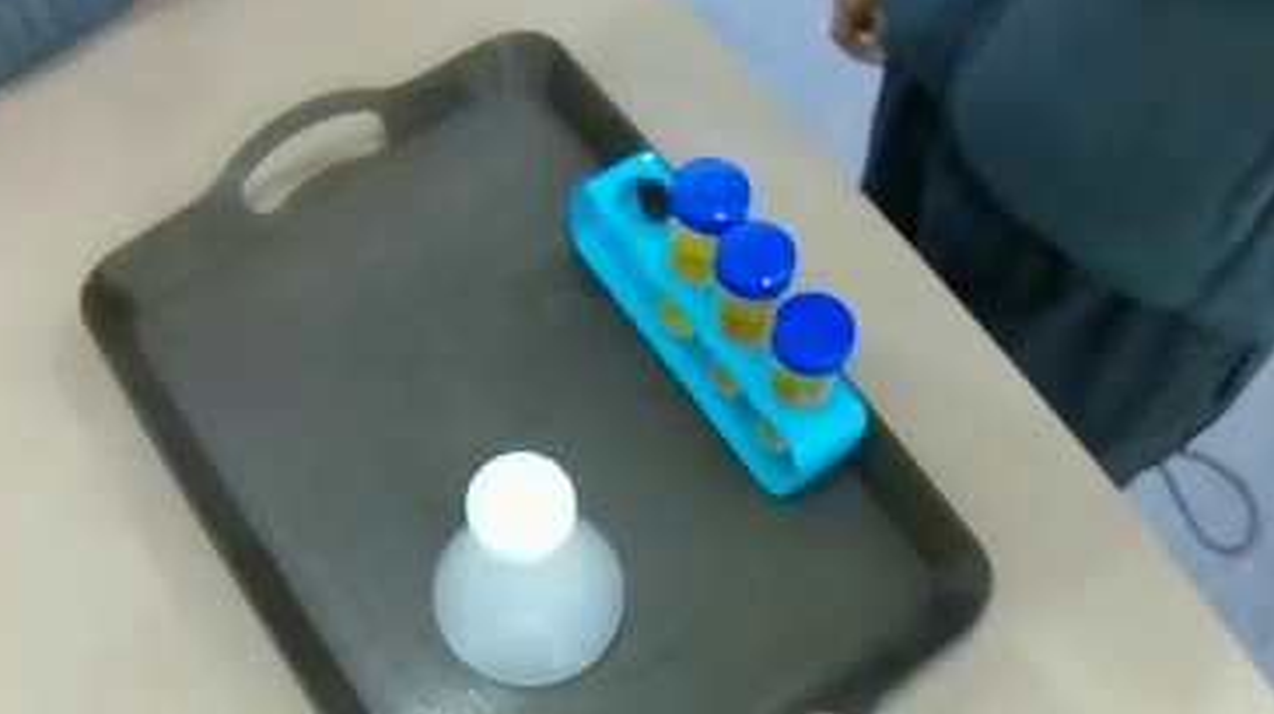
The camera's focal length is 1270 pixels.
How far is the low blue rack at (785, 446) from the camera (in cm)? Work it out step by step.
Actual size ≈ 17.4 cm
Edges: (598, 176), (832, 468)
Apparent size = √((832 - 598)² + (468 - 176)²) = 374 px
Distance = focal length × actual size / apparent size = 1270 × 17.4 / 374 = 59.1 cm
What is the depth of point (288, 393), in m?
0.61
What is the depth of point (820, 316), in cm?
49.8
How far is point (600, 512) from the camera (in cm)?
58.7
